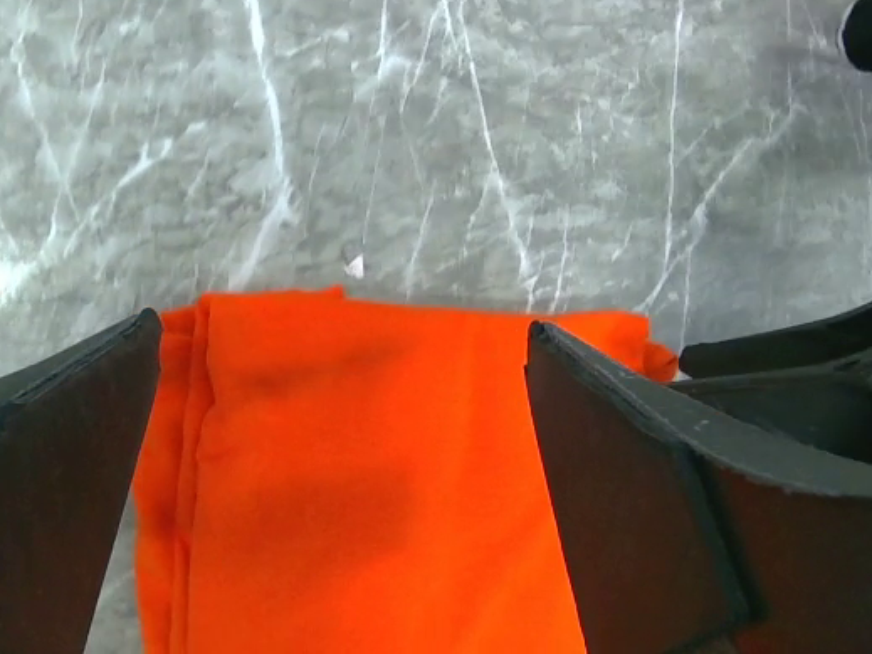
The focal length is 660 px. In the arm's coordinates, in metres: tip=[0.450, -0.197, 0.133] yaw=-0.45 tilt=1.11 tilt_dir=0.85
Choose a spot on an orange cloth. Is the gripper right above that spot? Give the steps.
Orange cloth: pixel (341, 493)
Where the gripper would land: (224, 341)
Gap right in the image ≈ 0.049 m
Gap up in the image ≈ -0.055 m
Image right, in the arm's axes = (cos(yaw), sin(yaw)) = (cos(-0.45), sin(-0.45)) = (0.900, -0.435)
Image up, in the arm's axes = (-sin(yaw), cos(yaw)) = (0.435, 0.900)
Move = gap right × image right + gap up × image up = 0.049 × (0.900, -0.435) + (-0.055) × (0.435, 0.900) = (0.020, -0.071) m
Goal = tip + move = (0.450, -0.197) + (0.020, -0.071) = (0.470, -0.268) m
Distance to move = √(0.020² + (-0.071)²) = 0.074 m
Lined up (within 0.02 m)? 0.074 ≥ 0.02, so no
